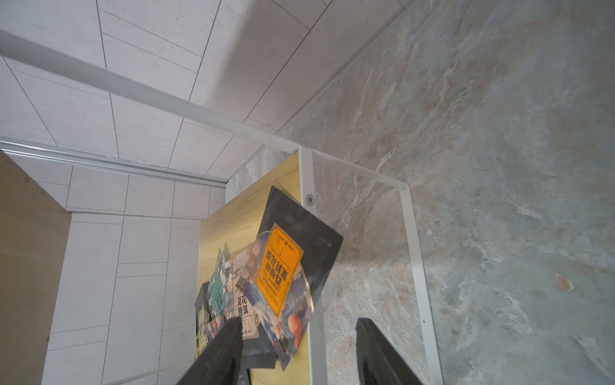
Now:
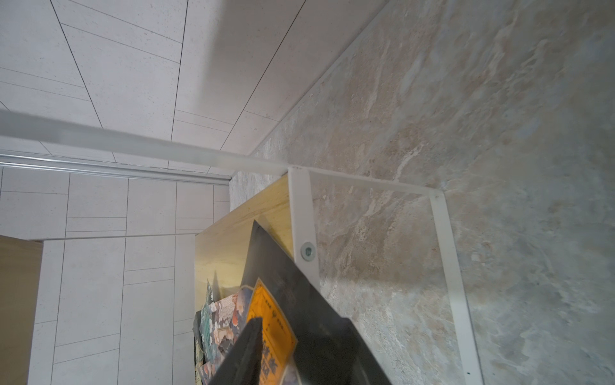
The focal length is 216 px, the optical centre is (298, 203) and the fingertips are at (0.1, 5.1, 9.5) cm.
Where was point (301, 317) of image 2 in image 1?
[306, 237]
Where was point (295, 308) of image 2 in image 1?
[302, 233]
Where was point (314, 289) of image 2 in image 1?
[316, 218]
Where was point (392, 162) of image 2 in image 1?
[372, 163]
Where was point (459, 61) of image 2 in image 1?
[421, 89]
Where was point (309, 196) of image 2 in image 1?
[312, 166]
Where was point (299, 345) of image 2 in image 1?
[304, 253]
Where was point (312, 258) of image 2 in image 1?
[312, 203]
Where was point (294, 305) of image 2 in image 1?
[301, 232]
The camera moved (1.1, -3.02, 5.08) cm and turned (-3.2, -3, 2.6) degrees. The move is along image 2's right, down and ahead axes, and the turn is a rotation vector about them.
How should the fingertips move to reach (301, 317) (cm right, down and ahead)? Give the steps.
Same point in image 1: (306, 237)
Lens distortion: small
Corrected for the turn = (306, 237) rotated by (3.2, 3, -2.6) degrees = (319, 224)
Shift in y = 224 - 317 = -93 px
Pixels from centre = 224 - 203 = 21 px
Depth = (focal length × move down - pixels from centre × move ahead) / shift = (216 × (-3.02) - 21 × 5.08) / (-93) = (-652.32 - 106.68) / (-93) = -759 / (-93) = 8.2 cm
Right of the camera ≈ 0.1 cm
Down from the camera ≈ 4.0 cm
From the fingertips = (right, down, depth) - fingertips = (0.1, 4.0, 8.2) - (0.1, 5.1, 9.5) = (0.0, -1.1, -1.3) cm
Would the fingertips close on that exact spot? maybe
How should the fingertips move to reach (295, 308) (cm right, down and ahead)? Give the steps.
Same point in image 1: (302, 233)
Lens distortion: small
Corrected for the turn = (302, 233) rotated by (3.2, 3, -2.6) degrees = (314, 220)
Shift in y = 220 - 308 = -88 px
Pixels from centre = 220 - 203 = 17 px
Depth = (focal length × move down - pixels from centre × move ahead) / shift = (216 × (-3.02) - 17 × 5.08) / (-88) = (-652.32 - 86.36) / (-88) = -738.68 / (-88) = 8.4 cm
Right of the camera ≈ -0.1 cm
Down from the camera ≈ 3.8 cm
From the fingertips = (right, down, depth) - fingertips = (-0.1, 3.8, 8.4) - (0.1, 5.1, 9.5) = (-0.2, -1.3, -1.1) cm
Would the fingertips close on that exact spot? maybe
